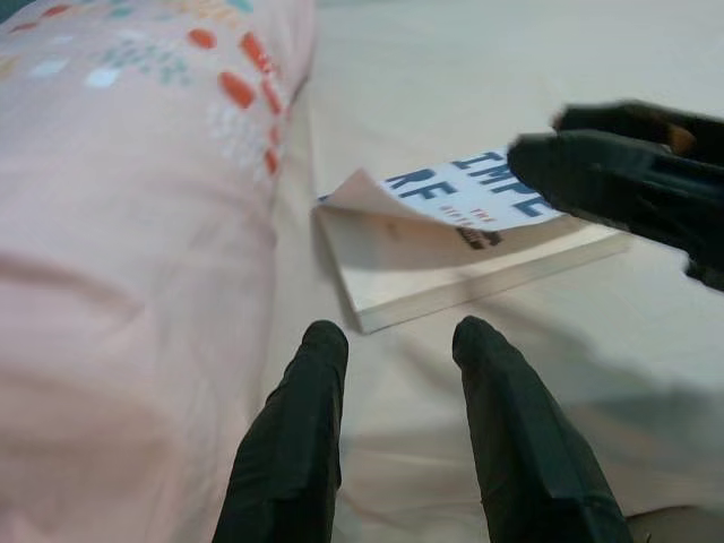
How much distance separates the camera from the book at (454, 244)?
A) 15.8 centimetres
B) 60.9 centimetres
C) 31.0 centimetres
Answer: C
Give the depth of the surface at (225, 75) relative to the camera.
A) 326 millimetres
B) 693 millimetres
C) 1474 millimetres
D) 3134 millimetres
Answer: A
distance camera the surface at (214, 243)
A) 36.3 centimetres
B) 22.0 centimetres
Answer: B
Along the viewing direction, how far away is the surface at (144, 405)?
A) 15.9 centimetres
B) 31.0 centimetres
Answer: A
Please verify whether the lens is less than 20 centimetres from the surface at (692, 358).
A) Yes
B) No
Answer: B
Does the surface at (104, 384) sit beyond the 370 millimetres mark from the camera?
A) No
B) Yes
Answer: A
